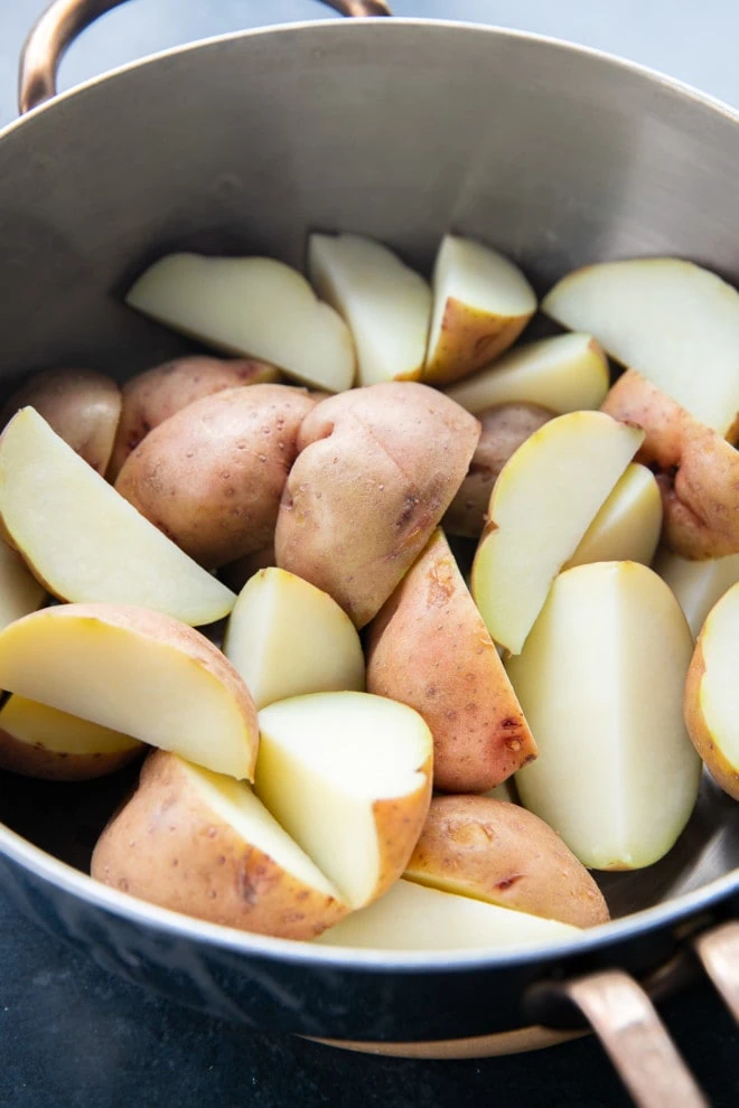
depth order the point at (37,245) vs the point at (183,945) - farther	the point at (37,245)
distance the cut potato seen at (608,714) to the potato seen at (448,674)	40 mm
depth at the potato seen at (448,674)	349 mm
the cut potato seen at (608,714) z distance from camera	360 mm
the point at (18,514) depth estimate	365 mm
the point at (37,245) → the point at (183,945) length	193 mm
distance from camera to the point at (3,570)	368 mm
